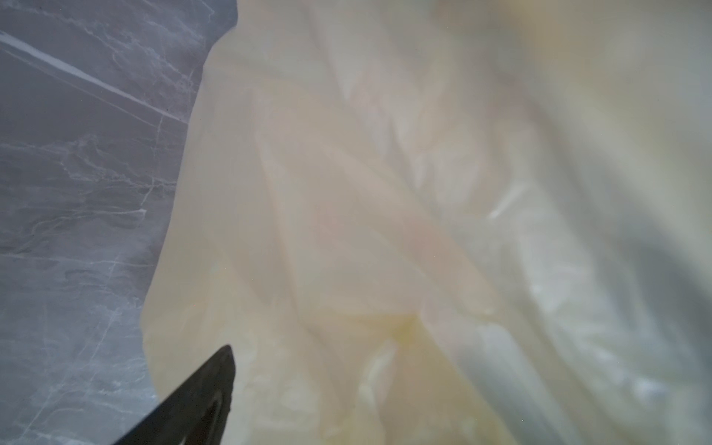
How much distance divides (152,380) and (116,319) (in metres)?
0.048

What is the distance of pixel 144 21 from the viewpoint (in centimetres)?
17.6

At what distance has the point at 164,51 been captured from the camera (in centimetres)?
18.0

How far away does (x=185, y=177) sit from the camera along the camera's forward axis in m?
0.185

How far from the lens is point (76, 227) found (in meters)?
0.164

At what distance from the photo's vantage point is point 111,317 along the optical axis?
17.1cm

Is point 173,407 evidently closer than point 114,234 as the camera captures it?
Yes

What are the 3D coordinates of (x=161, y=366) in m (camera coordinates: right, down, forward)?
(-0.135, 0.100, 0.180)

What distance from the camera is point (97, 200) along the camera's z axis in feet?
0.550

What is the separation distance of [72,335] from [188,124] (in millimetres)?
152

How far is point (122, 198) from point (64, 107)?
6.3cm

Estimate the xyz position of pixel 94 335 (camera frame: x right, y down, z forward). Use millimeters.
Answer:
(-170, 74, 167)

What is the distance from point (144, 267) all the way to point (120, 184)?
56mm

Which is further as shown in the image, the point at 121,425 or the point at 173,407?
the point at 121,425

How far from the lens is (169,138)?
181mm

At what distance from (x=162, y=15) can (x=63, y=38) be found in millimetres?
61

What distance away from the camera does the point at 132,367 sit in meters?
0.175

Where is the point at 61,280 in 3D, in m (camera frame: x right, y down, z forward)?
(-0.186, 0.038, 0.161)

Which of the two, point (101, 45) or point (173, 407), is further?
point (101, 45)

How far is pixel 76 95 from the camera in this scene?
0.164 m

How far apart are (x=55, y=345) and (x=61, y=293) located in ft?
0.102
